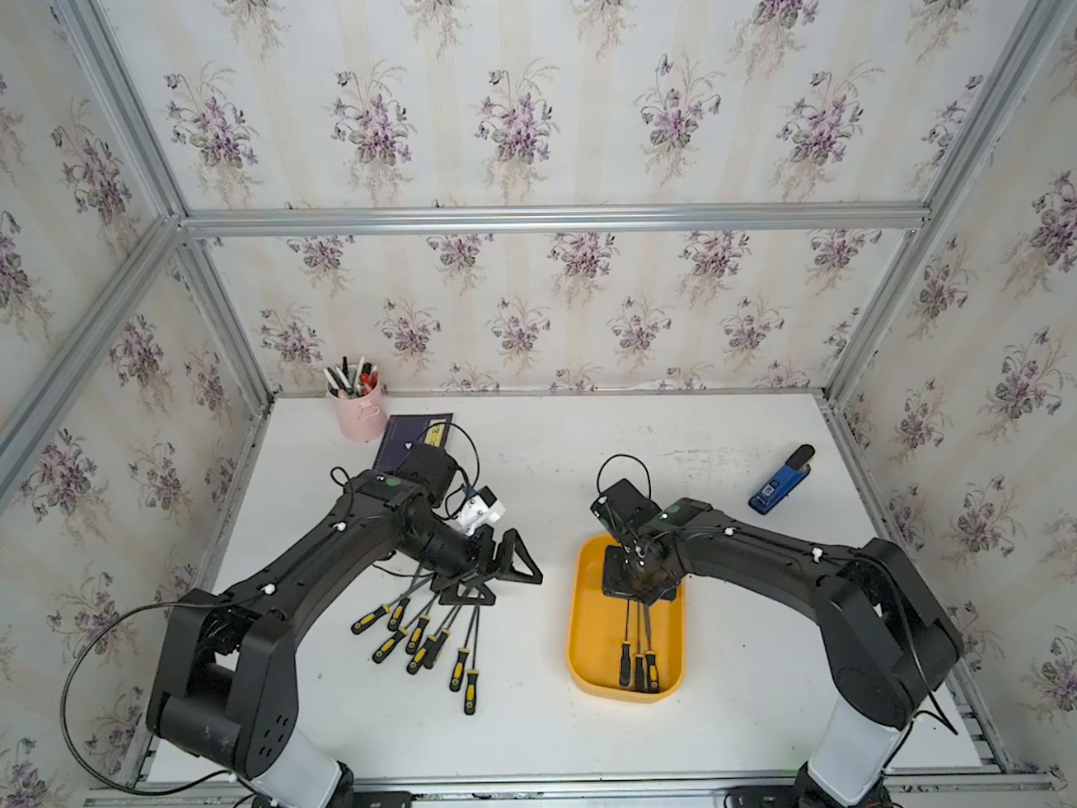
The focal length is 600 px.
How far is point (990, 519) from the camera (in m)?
0.892
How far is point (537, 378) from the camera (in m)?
1.245
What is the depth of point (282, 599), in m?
0.476
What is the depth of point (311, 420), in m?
1.207
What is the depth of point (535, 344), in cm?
118.8
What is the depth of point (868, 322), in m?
1.132
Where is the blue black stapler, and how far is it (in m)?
(796, 467), 1.057 m
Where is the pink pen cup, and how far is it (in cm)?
(357, 392), 105.2 cm
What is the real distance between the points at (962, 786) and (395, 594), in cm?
82.3
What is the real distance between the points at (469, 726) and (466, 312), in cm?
70.7
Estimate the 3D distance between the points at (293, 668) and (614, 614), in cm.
55.4
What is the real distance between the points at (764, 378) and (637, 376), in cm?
27.1
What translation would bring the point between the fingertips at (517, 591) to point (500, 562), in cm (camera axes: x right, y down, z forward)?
-1.9, -5.5, -9.0
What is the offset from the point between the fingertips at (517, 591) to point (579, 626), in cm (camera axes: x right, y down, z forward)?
9.1, 8.0, 11.6
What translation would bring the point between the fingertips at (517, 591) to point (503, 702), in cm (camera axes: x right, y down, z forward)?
-2.2, 16.5, 4.7
